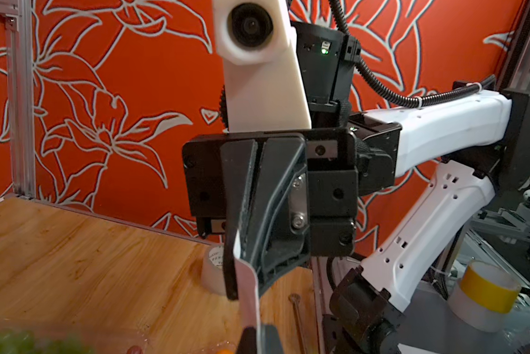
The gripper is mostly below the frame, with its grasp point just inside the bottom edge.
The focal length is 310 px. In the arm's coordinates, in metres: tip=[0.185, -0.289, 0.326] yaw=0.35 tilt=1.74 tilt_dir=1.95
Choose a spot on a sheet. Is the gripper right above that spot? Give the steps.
Sheet: pixel (249, 291)
Spot straight below the gripper: below the image
Error right in the image ~ -0.003 m
Error up in the image ~ 0.016 m
Image right, in the arm's axes = (cos(yaw), sin(yaw)) = (cos(0.35), sin(0.35)) = (0.939, 0.343)
Image up, in the arm's axes = (-sin(yaw), cos(yaw)) = (-0.343, 0.939)
Move = error right * image right + error up * image up = -0.003 * (0.939, 0.343) + 0.016 * (-0.343, 0.939) = (-0.008, 0.014) m
Target = tip + move = (0.185, -0.289) + (-0.008, 0.014) = (0.177, -0.275) m
Length of the move = sqrt((-0.008)**2 + 0.014**2) = 0.016 m
Lined up (within 0.02 m)? 0.016 < 0.02, so yes
